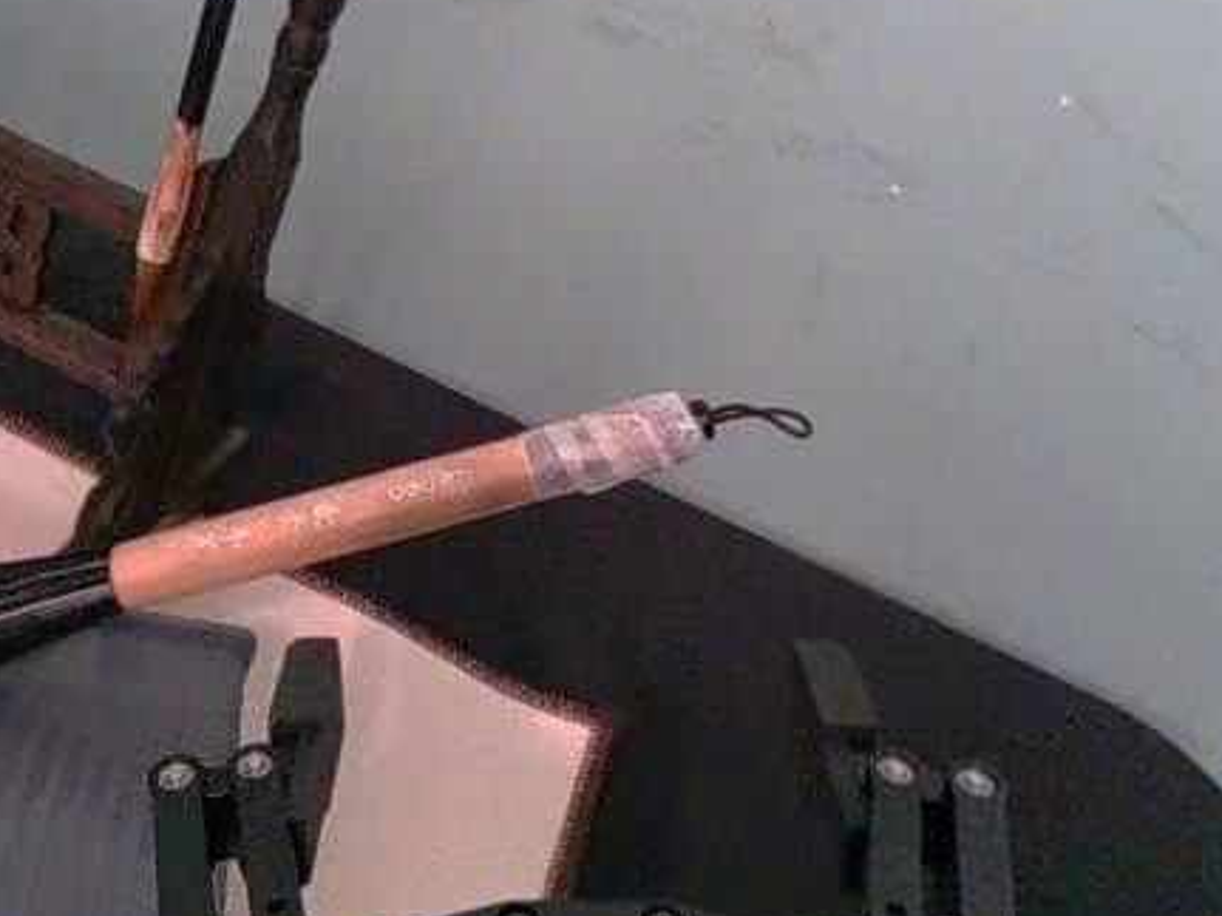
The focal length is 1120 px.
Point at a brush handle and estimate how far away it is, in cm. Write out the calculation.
Location: (645, 435)
Opposite edges: (115, 584), (697, 423)
Apparent size = √((697 − 115)² + (584 − 423)²) = 604 px
True size ≈ 11.5 cm
Depth = focal length × true size / apparent size = 1120 × 11.5 / 604 = 21.3 cm
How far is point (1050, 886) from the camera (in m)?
0.353
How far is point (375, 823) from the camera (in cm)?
28.2
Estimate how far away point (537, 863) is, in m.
0.288
